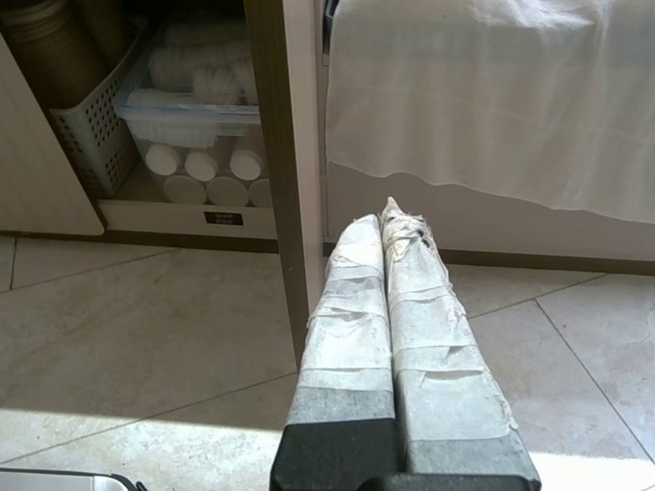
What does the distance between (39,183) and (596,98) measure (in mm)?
877

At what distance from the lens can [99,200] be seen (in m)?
0.91

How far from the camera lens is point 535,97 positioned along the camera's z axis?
64.7 centimetres

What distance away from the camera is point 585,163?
0.71 metres

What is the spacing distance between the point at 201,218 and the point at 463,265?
0.50 metres

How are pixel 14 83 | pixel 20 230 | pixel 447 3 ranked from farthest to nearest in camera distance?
pixel 20 230 > pixel 14 83 > pixel 447 3

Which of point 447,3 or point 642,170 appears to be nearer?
point 447,3

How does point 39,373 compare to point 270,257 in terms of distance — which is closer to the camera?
point 39,373

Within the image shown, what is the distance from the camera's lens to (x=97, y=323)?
874 millimetres

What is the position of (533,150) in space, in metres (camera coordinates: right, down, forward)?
(0.298, -0.137, 0.708)

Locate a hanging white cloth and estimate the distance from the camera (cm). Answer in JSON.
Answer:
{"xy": [537, 115], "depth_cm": 66.7}

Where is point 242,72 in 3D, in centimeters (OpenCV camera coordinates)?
(-14.6, -29.8, 85.5)

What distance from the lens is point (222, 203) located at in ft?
2.97

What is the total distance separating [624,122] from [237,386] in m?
0.69

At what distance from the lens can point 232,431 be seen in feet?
2.43

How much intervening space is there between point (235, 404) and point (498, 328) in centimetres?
46.0

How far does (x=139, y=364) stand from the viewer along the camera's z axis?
0.82 meters

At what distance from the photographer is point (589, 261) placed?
35.57 inches
